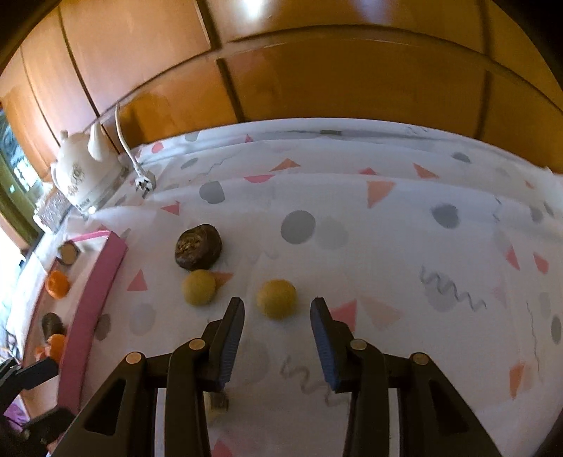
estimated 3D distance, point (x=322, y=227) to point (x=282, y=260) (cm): 4.4
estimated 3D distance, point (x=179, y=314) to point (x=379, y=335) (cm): 14.7
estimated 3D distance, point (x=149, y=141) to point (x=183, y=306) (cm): 40.4
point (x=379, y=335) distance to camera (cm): 11.9
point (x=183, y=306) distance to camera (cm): 15.7
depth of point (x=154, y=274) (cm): 18.0
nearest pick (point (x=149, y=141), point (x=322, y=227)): point (x=322, y=227)
